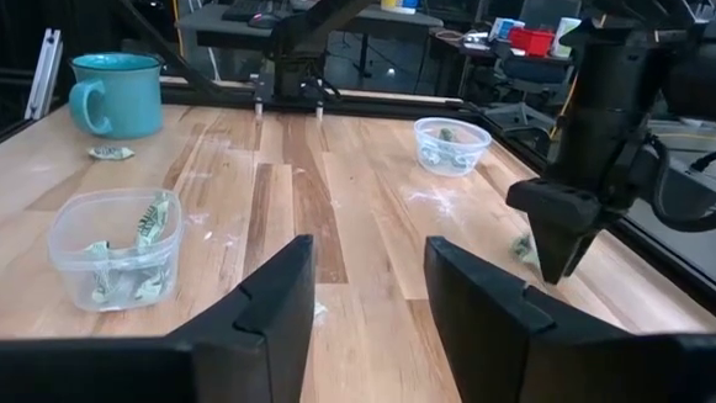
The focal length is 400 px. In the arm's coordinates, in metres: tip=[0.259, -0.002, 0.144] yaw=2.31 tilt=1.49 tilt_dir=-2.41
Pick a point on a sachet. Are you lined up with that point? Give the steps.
Sachet: at (523, 249)
Spot straight below the gripper: below the picture
Gap right in the picture ≈ 0.194 m
Gap up in the picture ≈ 0.250 m
Picture right, in the arm's axes = (cos(yaw), sin(yaw)) = (cos(2.31), sin(2.31)) = (-0.674, 0.739)
Picture up, in the arm's axes = (-sin(yaw), cos(yaw)) = (-0.739, -0.674)
Move = gap right × picture right + gap up × picture up = 0.194 × (-0.674, 0.739) + 0.250 × (-0.739, -0.674) = (-0.316, -0.025) m
Target = tip + move = (0.259, -0.002) + (-0.316, -0.025) = (-0.057, -0.027) m
Distance to move = √((-0.316)² + (-0.025)²) = 0.317 m
Lined up (within 0.02 m)? 0.317 ≥ 0.02, so no
